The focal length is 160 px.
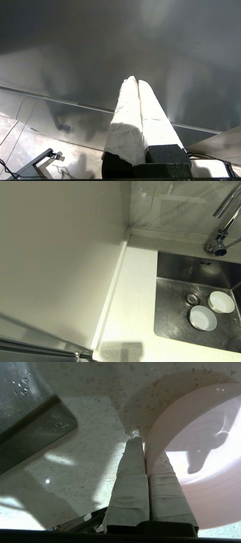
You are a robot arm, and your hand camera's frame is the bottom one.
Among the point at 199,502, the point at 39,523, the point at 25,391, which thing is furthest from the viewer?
the point at 25,391

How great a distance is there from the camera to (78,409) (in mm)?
127

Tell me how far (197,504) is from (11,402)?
395 mm

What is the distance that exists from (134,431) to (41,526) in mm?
204

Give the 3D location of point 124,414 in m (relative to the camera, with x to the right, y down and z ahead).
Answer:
(0.004, -0.030, 0.128)

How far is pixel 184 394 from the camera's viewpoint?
0.384 ft

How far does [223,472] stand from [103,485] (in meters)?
0.12

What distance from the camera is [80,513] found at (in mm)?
216

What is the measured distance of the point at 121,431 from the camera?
138 millimetres

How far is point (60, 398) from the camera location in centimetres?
12.3

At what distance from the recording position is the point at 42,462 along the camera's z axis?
16.3cm

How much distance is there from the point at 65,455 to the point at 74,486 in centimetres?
4.4

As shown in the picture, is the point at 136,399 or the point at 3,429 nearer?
the point at 136,399

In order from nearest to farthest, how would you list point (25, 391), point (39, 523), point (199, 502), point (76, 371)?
point (76, 371) < point (199, 502) < point (39, 523) < point (25, 391)

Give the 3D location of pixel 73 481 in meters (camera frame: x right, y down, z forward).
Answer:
(-0.050, 0.031, 0.178)

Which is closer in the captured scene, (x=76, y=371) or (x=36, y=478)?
(x=76, y=371)

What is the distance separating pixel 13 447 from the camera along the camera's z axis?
1.375ft

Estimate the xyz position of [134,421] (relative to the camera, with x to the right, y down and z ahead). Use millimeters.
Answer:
(12, -25, 132)

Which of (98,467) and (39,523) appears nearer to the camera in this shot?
(98,467)

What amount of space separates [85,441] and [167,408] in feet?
0.24

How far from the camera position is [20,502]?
20.3cm

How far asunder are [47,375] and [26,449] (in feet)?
1.19

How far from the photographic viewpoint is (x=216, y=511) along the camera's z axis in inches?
5.79
